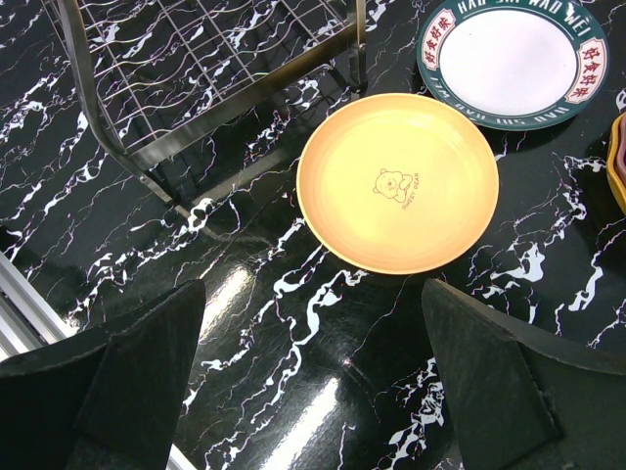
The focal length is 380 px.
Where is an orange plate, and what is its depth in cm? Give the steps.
Pixel: (398, 182)
Edges: (296, 184), (498, 184)
Size in pixels = 498 − 296 = 202 px
Actual size ≈ 19.8 cm
Distance = focal length × actual size / size in pixels = 380 × 19.8 / 202 = 37.2 cm
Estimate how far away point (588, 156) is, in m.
0.397
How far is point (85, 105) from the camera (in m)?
0.280
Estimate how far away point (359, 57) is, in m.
0.406
